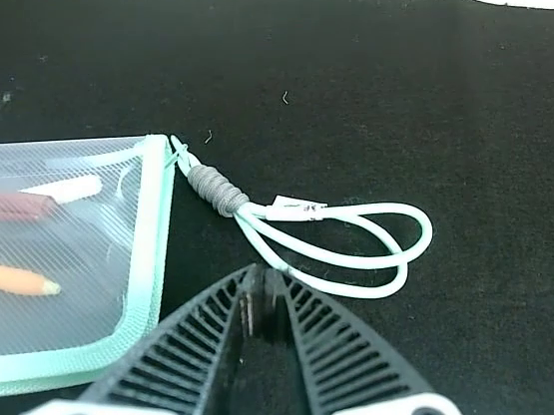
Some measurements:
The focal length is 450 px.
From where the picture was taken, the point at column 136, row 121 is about 297 mm away.
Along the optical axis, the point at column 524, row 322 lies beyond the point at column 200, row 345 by 107 mm.
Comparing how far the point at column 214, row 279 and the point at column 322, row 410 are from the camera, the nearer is the point at column 322, row 410.
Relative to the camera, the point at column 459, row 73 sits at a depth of 328 mm.
